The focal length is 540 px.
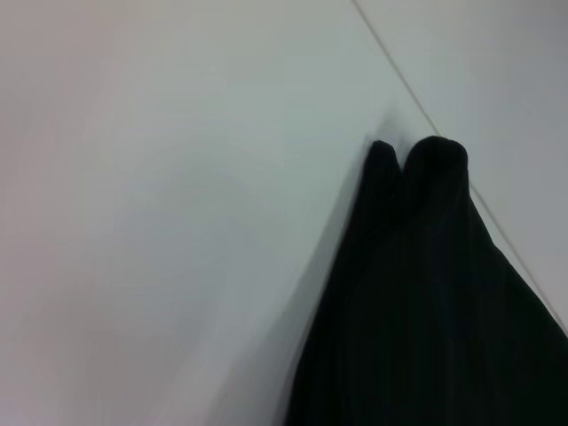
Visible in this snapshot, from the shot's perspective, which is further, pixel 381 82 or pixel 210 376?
pixel 381 82

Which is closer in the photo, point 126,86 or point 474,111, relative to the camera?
point 126,86

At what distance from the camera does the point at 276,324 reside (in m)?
0.212

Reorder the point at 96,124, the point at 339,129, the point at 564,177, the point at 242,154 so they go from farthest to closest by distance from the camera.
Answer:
the point at 564,177, the point at 339,129, the point at 242,154, the point at 96,124

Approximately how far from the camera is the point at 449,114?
0.376 metres

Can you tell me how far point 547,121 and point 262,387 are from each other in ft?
1.539

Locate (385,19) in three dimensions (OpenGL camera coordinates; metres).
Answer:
(0.066, 0.121, -0.335)

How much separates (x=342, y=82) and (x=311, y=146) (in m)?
0.053

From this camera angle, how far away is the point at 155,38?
0.198 metres

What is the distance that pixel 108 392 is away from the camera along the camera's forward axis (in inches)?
6.14

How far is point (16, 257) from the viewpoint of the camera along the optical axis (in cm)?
14.5

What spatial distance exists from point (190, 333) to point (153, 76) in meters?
0.091

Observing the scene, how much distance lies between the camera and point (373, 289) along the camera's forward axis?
24.3 cm

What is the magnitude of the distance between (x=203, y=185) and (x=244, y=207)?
0.82 inches

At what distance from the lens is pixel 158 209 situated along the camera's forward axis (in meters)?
0.182

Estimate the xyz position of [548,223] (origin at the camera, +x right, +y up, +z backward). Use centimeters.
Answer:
(23.8, -0.6, -48.1)

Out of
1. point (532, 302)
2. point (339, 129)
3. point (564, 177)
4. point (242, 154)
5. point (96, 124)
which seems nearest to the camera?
point (96, 124)

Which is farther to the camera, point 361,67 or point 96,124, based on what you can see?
point 361,67

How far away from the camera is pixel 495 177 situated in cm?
41.1

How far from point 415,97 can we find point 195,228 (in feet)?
0.683

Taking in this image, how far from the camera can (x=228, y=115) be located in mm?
218

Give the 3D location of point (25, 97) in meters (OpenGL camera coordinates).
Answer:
(-0.073, 0.034, -0.157)

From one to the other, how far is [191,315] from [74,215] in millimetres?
51
